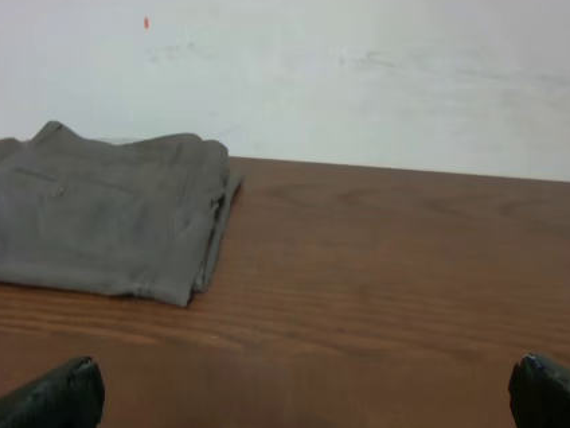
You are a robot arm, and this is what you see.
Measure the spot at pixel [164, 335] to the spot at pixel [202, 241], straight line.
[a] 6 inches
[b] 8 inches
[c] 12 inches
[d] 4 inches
[d] 4 inches

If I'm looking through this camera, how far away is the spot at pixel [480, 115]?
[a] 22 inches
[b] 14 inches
[a] 22 inches

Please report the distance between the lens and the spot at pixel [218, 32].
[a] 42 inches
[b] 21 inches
[b] 21 inches

